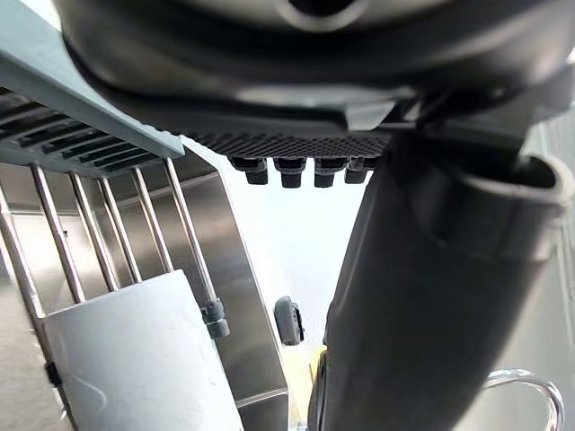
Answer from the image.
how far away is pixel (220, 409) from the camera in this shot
approx. 17.8 centimeters
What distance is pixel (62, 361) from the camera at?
approx. 14.0 centimeters
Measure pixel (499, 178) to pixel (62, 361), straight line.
approx. 20.4 centimeters
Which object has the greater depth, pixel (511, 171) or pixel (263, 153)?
pixel (263, 153)
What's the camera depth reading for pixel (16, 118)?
approx. 12.5 centimeters
